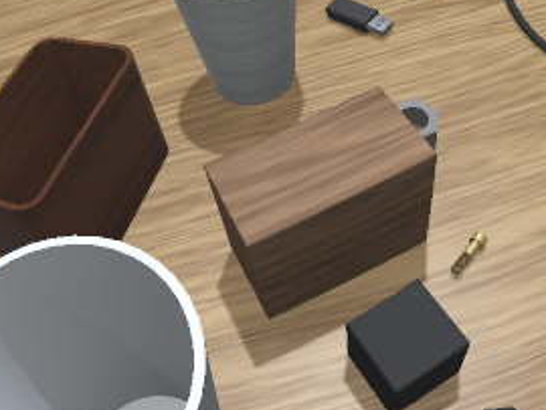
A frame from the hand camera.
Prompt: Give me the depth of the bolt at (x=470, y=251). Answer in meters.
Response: roughly 0.292 m

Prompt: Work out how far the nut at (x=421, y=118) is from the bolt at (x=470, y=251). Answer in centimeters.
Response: roughly 8.3 cm

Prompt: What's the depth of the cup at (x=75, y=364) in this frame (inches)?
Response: roughly 9.4 in

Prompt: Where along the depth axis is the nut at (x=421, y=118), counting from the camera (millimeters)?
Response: roughly 339 mm

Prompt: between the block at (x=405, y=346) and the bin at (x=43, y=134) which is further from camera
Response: the bin

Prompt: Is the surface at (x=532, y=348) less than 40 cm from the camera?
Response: yes

